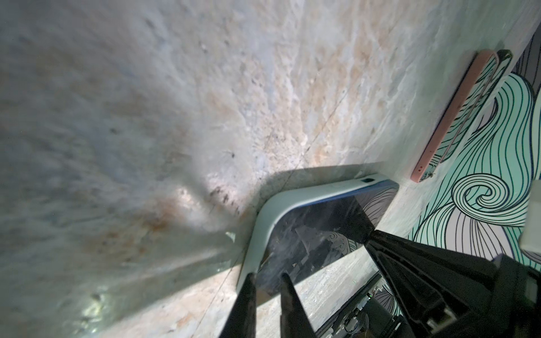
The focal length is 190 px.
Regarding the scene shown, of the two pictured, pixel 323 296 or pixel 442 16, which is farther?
pixel 323 296

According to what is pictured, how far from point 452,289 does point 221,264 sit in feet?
0.531

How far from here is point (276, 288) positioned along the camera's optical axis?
0.115 metres

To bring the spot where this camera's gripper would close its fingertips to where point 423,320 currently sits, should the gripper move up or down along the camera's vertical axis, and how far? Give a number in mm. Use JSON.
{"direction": "down", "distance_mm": 57}

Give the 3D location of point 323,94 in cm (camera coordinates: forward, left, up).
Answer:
(8.5, -2.5, 3.3)

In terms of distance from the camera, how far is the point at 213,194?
7.2cm

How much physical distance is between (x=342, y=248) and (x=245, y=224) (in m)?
0.104

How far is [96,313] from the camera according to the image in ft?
0.207

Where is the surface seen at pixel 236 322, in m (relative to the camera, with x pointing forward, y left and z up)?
(0.064, 0.010, -0.047)

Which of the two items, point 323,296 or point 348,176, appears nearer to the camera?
point 348,176

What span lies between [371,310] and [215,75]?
53.4cm

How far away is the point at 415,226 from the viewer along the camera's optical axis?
62.9 centimetres

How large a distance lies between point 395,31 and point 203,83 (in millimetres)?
105

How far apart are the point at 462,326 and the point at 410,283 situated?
0.037 metres

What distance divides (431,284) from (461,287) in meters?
0.016

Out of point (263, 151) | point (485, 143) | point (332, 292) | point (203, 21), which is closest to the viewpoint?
point (203, 21)

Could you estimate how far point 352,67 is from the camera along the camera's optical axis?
9.0 centimetres

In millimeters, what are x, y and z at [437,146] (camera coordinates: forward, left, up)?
(233, -211, 32)

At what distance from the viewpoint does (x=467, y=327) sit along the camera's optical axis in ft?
0.412

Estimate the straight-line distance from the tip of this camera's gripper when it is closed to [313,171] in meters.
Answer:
0.060

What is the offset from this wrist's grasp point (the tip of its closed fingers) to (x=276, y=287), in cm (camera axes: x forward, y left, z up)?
(2.0, -0.7, -1.3)

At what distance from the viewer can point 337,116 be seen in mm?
99

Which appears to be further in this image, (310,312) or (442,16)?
(310,312)

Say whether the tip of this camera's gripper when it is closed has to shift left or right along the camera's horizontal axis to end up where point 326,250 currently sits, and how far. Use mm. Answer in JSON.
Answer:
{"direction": "right", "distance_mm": 44}

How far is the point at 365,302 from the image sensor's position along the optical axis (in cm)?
42.7

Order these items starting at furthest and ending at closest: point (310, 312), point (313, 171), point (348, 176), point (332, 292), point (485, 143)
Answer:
point (485, 143) > point (332, 292) > point (310, 312) > point (348, 176) > point (313, 171)

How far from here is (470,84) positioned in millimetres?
204
